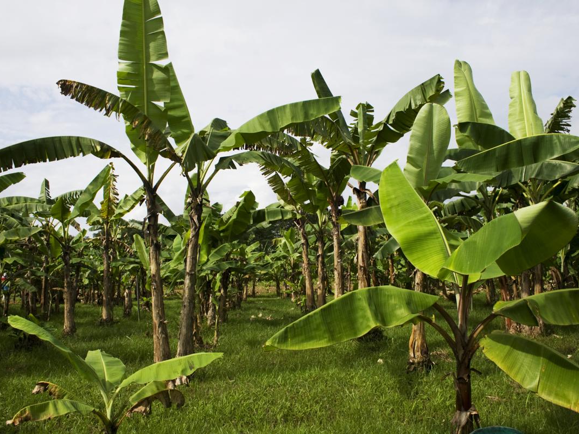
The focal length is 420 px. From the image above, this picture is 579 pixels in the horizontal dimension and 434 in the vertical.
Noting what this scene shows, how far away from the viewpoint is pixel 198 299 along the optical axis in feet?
34.8

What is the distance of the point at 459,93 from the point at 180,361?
7294 millimetres

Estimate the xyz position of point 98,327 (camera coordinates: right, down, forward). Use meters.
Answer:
(-6.05, 3.50, 13.56)

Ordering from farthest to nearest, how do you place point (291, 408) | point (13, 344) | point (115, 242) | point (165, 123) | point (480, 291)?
point (480, 291) > point (115, 242) > point (13, 344) > point (165, 123) > point (291, 408)

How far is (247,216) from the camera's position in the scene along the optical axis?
10582 millimetres

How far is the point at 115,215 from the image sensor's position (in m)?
10.8

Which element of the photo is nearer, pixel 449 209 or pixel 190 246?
pixel 190 246

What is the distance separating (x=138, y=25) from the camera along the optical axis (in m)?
6.37

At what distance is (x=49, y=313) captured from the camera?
1553 cm

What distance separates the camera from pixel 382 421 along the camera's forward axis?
5.16m

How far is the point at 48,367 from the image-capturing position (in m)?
8.25

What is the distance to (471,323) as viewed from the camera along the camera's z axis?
12260 millimetres

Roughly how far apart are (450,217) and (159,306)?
4.89m

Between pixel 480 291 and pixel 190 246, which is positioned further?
pixel 480 291

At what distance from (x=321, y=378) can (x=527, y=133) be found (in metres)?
5.70

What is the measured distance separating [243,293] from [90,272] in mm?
9968

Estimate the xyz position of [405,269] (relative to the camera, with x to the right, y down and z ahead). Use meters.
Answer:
(6.59, 3.00, 23.93)

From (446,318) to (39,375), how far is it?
7.22 metres

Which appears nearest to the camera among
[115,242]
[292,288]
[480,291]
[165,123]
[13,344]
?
[165,123]

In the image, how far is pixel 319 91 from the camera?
8858 mm

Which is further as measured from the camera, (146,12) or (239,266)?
(239,266)

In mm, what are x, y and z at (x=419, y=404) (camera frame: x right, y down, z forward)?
(1773, 2568, 5762)

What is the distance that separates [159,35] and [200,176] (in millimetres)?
2227
